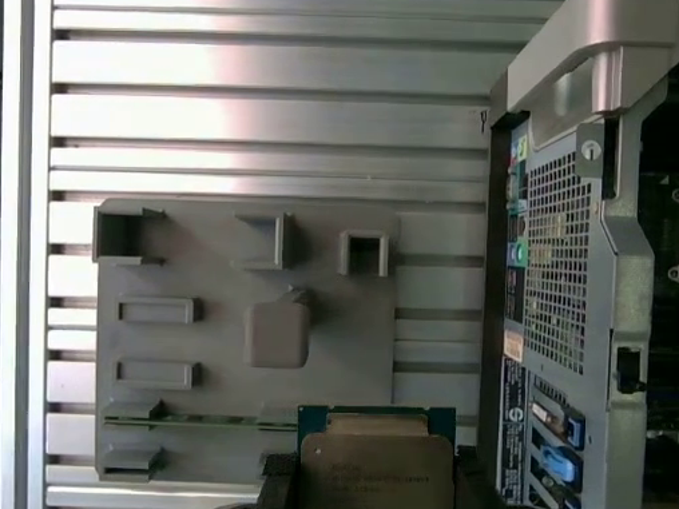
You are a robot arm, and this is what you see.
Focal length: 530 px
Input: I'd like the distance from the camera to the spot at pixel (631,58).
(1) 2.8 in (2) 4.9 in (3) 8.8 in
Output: 3
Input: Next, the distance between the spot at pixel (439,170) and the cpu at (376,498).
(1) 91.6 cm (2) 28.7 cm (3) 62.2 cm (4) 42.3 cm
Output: 2
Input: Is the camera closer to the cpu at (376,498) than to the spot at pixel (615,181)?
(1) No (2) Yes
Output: 2
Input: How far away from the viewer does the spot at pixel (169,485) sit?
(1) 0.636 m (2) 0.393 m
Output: 2
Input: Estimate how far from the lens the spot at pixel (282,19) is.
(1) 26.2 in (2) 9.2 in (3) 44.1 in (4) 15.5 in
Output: 4
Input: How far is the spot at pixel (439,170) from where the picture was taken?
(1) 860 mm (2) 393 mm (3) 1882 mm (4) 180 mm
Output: 2
